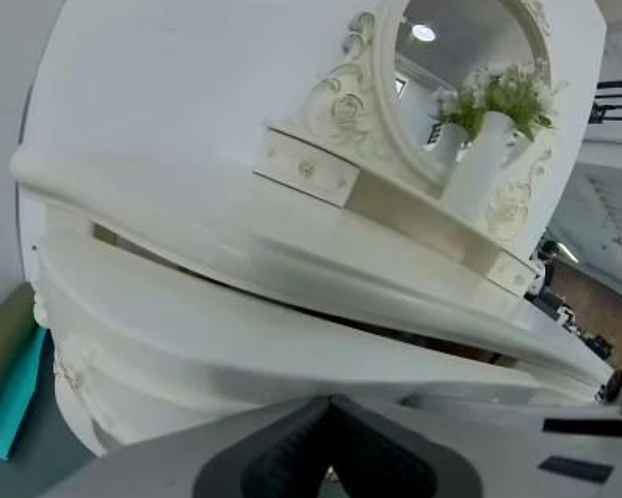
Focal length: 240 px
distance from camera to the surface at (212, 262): 11 centimeters.
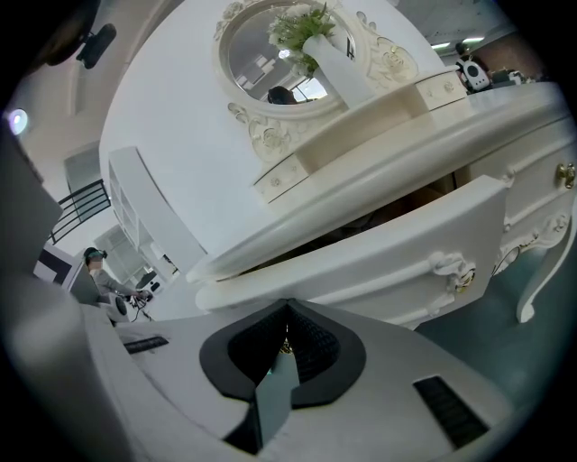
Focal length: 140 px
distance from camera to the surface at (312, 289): 10 centimeters.
